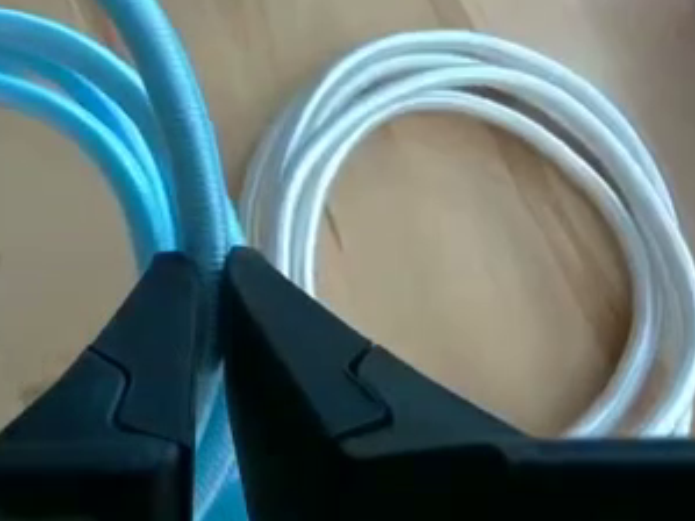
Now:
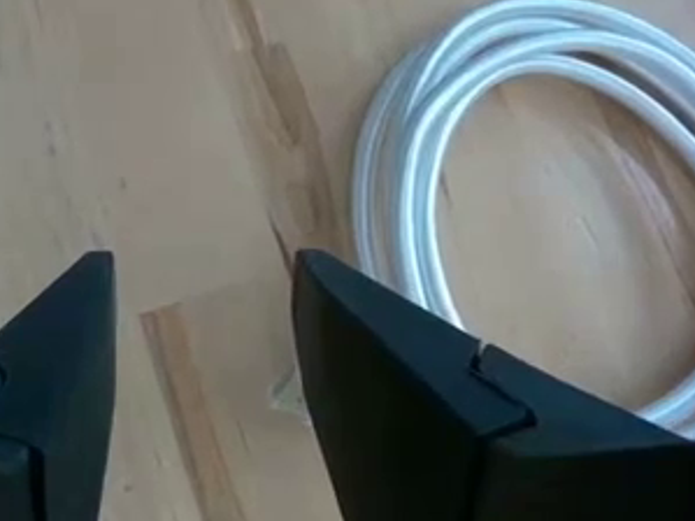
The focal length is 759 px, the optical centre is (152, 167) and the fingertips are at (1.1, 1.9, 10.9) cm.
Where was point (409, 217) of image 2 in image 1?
[285, 257]
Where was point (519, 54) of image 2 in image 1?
[406, 92]
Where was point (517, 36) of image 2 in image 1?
[402, 73]
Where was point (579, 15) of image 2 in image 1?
[467, 47]
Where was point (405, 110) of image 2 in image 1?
[284, 155]
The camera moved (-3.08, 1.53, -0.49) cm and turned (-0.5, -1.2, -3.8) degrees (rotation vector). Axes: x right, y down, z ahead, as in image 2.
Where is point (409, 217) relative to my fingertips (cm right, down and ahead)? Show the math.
Same point in image 1: (285, 257)
Lens distortion: small
With the camera's turn undone = (285, 257) rotated by (0.5, 1.2, 3.8) degrees = (295, 260)
Parallax in x = 295 - 409 = -114 px
Pixels from centre = 295 - 152 = 143 px
Depth = (focal length * move right - pixels from centre * move ahead) / parallax = (759 * (-3.08) - 143 * (-0.49)) / (-114) = (-2337.72 - (-70.07)) / (-114) = -2267.65 / (-114) = 19.9 cm
Right of the camera = (x - centre x) * depth / focal length = (409 - 152) * 19.9 / 759 = 6.7 cm
Down from the camera = (y - centre y) * depth / focal length = (217 - 167) * 19.9 / 759 = 1.3 cm
Offset = (right, down, depth) - fingertips = (6.7, 1.3, 19.9) - (1.1, 1.9, 10.9) = (5.6, -0.6, 9.0) cm
Is that point where the fingertips would close? no
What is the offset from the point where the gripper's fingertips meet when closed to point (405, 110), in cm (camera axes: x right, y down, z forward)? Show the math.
Same point in image 1: (284, 155)
Lens distortion: small
With the camera's turn undone = (284, 155) rotated by (0.5, 1.2, 3.8) degrees = (301, 158)
Parallax in x = 301 - 405 = -104 px
Pixels from centre = 301 - 152 = 149 px
Depth = (focal length * move right - pixels from centre * move ahead) / parallax = (759 * (-3.08) - 149 * (-0.49)) / (-104) = (-2337.72 - (-73.01)) / (-104) = -2264.71 / (-104) = 21.8 cm
Right of the camera = (x - centre x) * depth / focal length = (405 - 152) * 21.8 / 759 = 7.3 cm
Down from the camera = (y - centre y) * depth / focal length = (110 - 167) * 21.8 / 759 = -1.6 cm
Offset = (right, down, depth) - fingertips = (7.3, -1.6, 21.8) - (1.1, 1.9, 10.9) = (6.2, -3.5, 10.9) cm
Is that point where the fingertips would close? no
